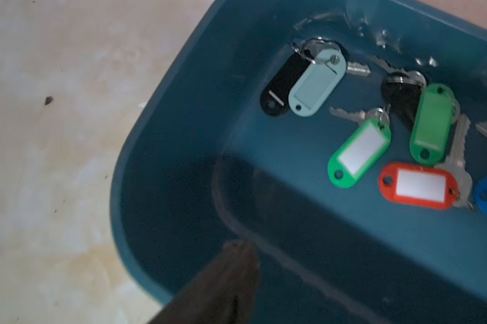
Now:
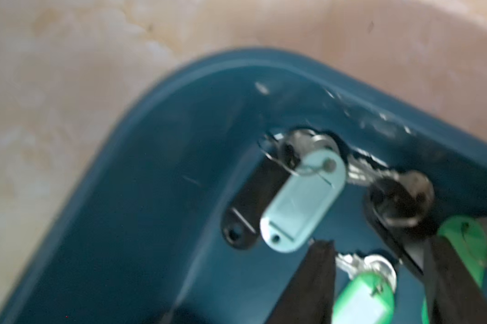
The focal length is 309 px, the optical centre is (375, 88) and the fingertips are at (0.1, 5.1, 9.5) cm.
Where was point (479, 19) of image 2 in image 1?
out of view
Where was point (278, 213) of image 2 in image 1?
[300, 90]
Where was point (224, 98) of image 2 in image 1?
[272, 1]
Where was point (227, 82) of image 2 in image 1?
out of view
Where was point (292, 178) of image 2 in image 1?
[311, 66]
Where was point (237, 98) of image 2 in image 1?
[278, 6]
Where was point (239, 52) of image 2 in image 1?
out of view
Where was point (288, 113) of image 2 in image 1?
[307, 26]
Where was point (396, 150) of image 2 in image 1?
[383, 50]
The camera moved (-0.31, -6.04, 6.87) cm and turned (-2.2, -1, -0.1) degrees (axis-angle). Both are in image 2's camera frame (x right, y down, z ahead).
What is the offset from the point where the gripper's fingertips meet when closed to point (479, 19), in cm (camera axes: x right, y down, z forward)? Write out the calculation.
Match in image 1: out of view, so can't triangulate
Estimated depth ≈ 16.2 cm
Right of the camera ≈ 5.5 cm
Down from the camera ≈ -3.4 cm
From the fingertips = (right, down, depth) − fingertips = (5.5, -3.4, 16.2) − (0.1, 5.1, 9.5) = (5.4, -8.5, 6.7) cm
Would closing now pinch that exact spot? no
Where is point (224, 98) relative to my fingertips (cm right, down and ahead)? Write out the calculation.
Match in image 1: (272, 1)
Lens distortion: small, but non-square pixels can throw off triangulation
Estimated depth ≈ 11.7 cm
Right of the camera = (x − centre x) × depth ÷ focal length = (224 − 375) × 11.7 ÷ 309 = -5.7 cm
Down from the camera = (y − centre y) × depth ÷ focal length = (98 − 88) × 11.7 ÷ 309 = 0.4 cm
From the fingertips = (right, down, depth) − fingertips = (-5.7, 0.4, 11.7) − (0.1, 5.1, 9.5) = (-5.8, -4.7, 2.2) cm
Would closing now pinch that exact spot? no
